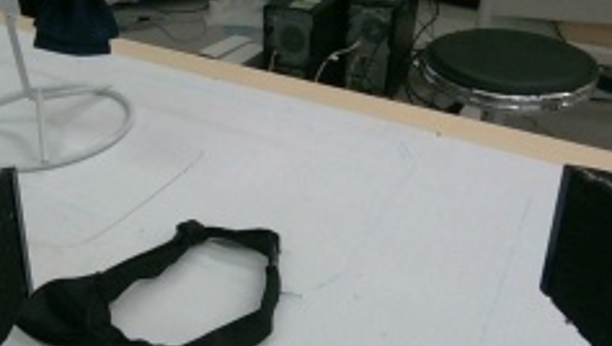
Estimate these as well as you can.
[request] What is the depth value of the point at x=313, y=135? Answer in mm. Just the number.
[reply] 416
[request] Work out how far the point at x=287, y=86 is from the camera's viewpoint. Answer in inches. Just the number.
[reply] 21.2
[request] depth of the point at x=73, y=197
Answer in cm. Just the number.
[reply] 34.1
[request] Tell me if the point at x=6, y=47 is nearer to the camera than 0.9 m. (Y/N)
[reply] Y.
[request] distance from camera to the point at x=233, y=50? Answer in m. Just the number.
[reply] 1.901
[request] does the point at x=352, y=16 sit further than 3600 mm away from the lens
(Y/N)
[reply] N.
